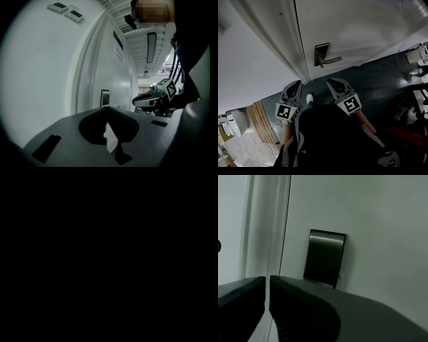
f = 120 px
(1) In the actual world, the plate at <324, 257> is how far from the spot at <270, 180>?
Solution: 212 millimeters
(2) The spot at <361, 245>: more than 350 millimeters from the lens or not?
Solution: no
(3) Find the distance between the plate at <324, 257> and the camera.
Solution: 256 millimeters
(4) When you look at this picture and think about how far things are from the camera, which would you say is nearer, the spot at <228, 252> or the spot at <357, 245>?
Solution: the spot at <357, 245>
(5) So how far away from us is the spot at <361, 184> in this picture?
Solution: 220 millimeters
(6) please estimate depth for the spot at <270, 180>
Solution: 224 millimeters
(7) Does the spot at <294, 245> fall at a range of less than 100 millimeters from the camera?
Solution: no
